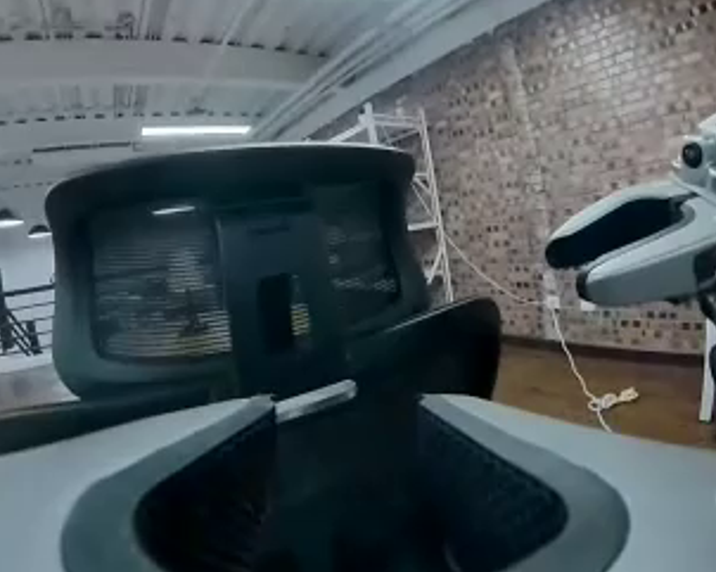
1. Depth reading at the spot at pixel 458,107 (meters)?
I'd say 2.57 m.
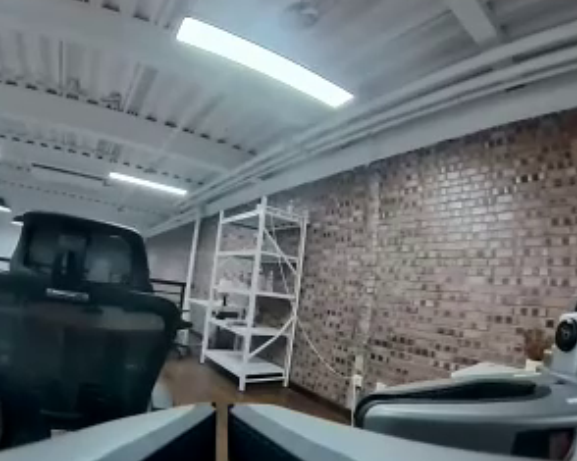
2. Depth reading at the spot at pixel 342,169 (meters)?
I'd say 3.23 m.
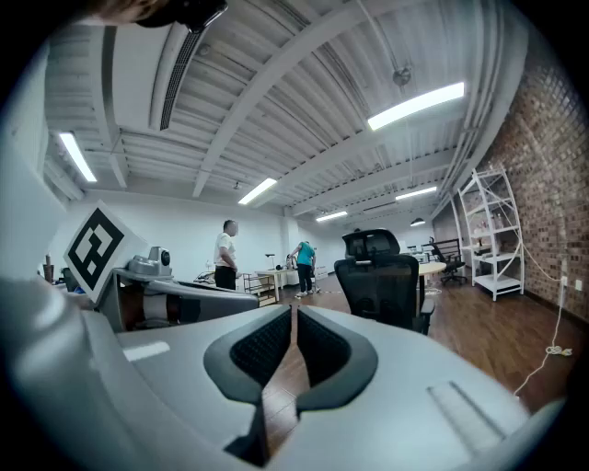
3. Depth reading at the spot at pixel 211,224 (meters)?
I'd say 3.19 m.
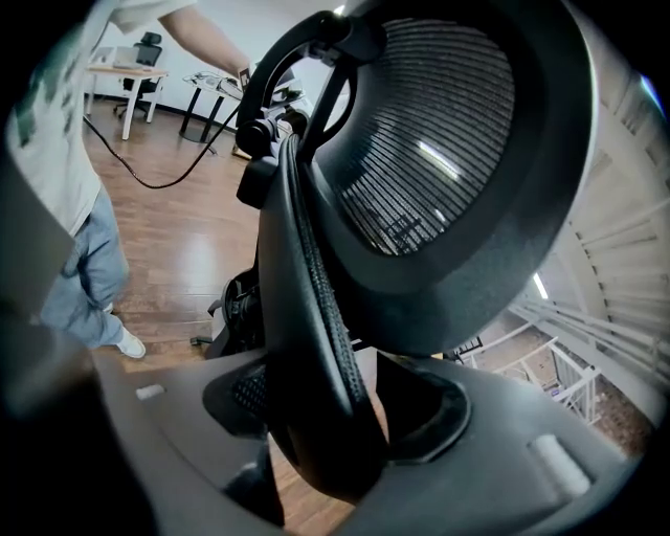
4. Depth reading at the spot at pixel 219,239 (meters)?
I'd say 1.12 m.
